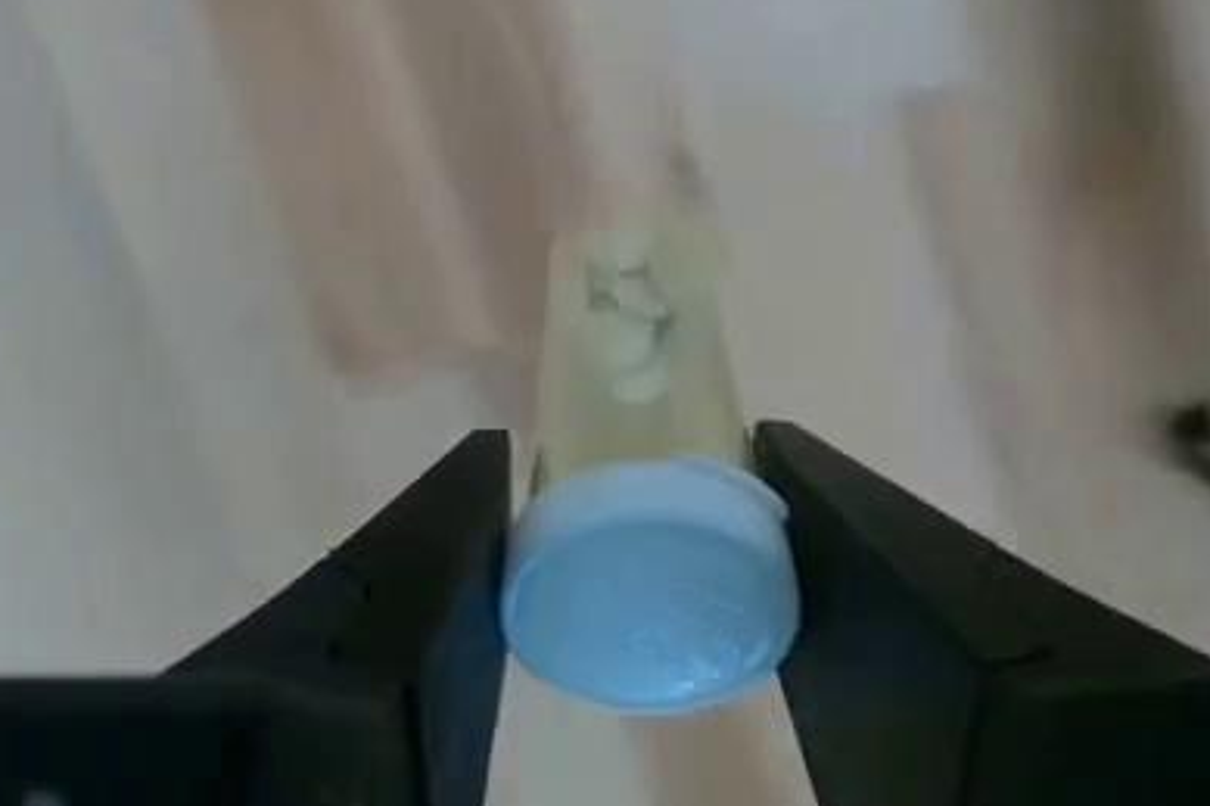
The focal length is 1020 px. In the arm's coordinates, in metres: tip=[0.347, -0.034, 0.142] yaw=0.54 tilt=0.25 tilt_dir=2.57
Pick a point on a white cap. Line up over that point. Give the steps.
White cap: at (648, 602)
Going straight down, the gripper lands at: (631, 470)
Offset right in the picture ≈ 0.002 m
Offset up in the picture ≈ -0.003 m
Picture right, in the arm's axes = (cos(yaw), sin(yaw)) = (cos(0.54), sin(0.54)) = (0.858, 0.514)
Picture up, in the arm's axes = (-sin(yaw), cos(yaw)) = (-0.514, 0.858)
Move = offset right · picture right + offset up · picture up = 0.002 · (0.858, 0.514) + (-0.003) · (-0.514, 0.858) = (0.003, -0.002) m
Target = tip + move = (0.347, -0.034) + (0.003, -0.002) = (0.350, -0.036) m
Distance to move = √(0.003² + (-0.002)²) = 0.004 m
Lined up before moving (within 0.02 m)? 0.004 < 0.02, so yes
